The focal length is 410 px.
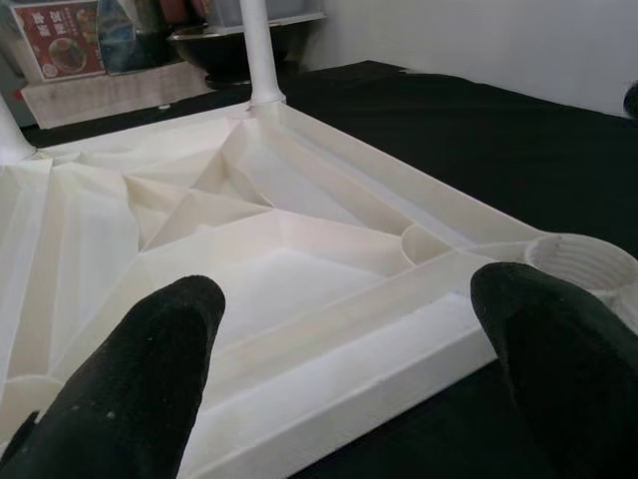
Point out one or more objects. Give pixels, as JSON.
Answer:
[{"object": "threaded socket", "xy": [582, 267]}]

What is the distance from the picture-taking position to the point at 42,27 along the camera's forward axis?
3.391 feet

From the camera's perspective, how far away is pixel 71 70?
1.086 m

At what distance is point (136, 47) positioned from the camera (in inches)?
44.09

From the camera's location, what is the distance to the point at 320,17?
0.980m

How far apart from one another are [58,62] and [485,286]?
1303mm

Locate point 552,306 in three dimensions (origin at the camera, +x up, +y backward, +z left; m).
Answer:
(-0.012, -0.073, -0.042)

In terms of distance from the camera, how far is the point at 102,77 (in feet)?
3.670

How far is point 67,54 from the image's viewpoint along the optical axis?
3.515 feet

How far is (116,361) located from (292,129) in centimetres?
46.7

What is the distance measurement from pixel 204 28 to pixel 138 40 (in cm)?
25.9

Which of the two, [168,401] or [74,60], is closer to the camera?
[168,401]

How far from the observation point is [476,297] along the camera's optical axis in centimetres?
10.1

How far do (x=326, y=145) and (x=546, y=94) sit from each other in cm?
37.5

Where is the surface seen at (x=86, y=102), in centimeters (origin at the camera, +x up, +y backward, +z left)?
(37.2, -112.3, 64.7)

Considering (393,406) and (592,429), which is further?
(393,406)

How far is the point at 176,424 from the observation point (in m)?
0.072

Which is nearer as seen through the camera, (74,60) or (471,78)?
(471,78)
